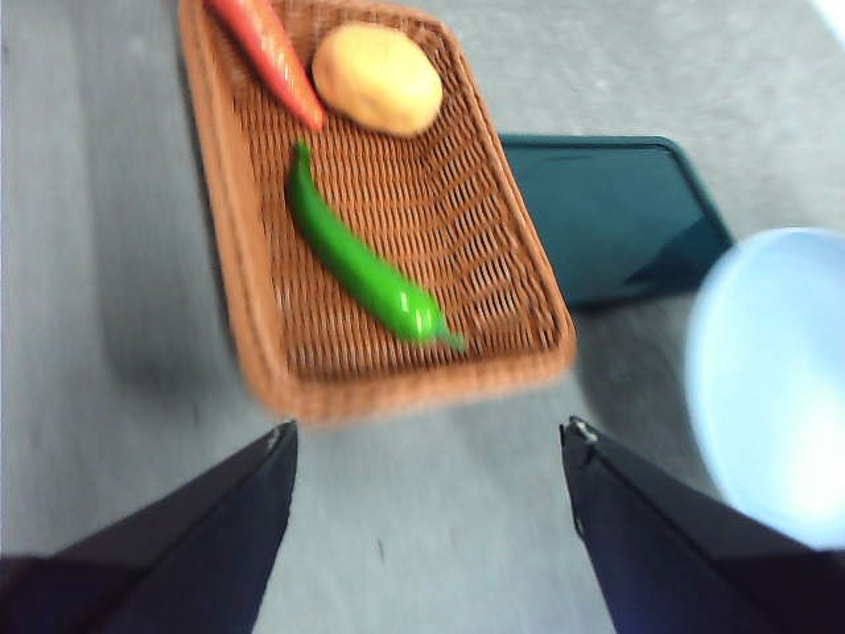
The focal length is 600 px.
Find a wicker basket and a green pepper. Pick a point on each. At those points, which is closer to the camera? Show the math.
Wicker basket: at (225, 238), depth ≈ 31.1 cm
Green pepper: at (363, 264), depth ≈ 35.8 cm
Comparison: 31.1 < 35.8
Closer: wicker basket
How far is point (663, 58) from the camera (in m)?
0.675
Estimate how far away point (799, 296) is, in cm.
40.3
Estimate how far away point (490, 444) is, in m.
0.383
